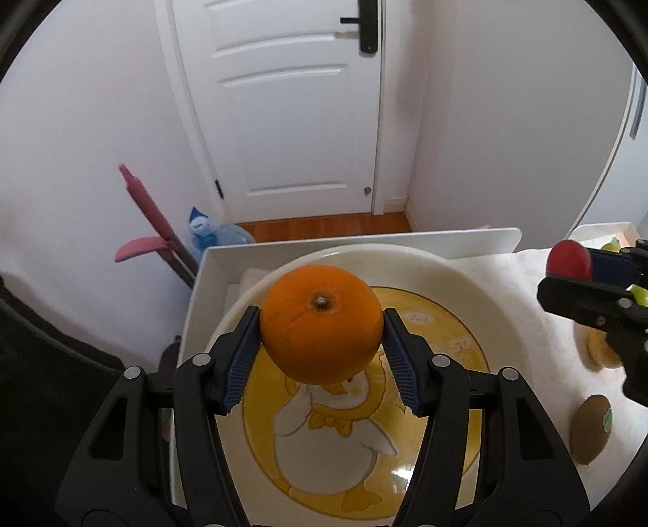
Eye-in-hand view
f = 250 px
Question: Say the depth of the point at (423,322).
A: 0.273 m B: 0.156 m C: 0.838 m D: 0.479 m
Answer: B

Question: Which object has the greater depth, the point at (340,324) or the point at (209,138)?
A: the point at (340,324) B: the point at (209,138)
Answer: B

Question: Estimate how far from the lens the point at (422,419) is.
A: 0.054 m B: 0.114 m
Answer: B

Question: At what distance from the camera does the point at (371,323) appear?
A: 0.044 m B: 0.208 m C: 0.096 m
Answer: C

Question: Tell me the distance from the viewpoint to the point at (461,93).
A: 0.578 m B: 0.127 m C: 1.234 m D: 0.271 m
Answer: A

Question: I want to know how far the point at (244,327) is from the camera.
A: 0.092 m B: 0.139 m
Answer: A

